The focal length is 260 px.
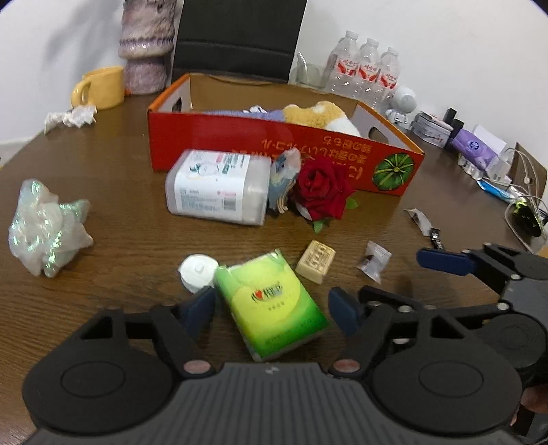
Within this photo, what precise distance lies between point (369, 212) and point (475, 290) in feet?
0.55

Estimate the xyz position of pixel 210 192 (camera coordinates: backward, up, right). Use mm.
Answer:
(-195, 29, -49)

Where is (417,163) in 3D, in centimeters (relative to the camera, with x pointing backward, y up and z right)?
(-29.0, 8.6, 18.9)

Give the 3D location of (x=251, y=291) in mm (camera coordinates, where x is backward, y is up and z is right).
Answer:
(-155, -38, -13)

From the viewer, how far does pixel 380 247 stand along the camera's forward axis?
0.757ft

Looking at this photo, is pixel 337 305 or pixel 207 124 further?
pixel 207 124

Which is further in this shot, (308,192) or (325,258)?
(308,192)

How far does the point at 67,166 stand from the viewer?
0.807 feet

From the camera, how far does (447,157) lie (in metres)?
0.60

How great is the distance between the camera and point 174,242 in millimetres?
197

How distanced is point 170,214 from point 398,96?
0.67 meters

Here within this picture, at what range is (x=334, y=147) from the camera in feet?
0.87

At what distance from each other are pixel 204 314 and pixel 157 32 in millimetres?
573

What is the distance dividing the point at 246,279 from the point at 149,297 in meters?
0.07

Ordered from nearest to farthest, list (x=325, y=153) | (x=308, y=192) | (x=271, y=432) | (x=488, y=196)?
(x=271, y=432) < (x=308, y=192) < (x=325, y=153) < (x=488, y=196)

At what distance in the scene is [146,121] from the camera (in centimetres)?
36.6

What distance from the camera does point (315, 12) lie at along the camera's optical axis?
18.48 inches

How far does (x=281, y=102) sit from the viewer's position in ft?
1.43

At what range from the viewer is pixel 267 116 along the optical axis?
315 mm

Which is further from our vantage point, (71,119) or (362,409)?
(71,119)

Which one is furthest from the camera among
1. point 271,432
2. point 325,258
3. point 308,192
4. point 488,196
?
point 488,196

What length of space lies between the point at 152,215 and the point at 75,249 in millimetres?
83

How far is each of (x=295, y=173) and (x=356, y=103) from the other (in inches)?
13.78
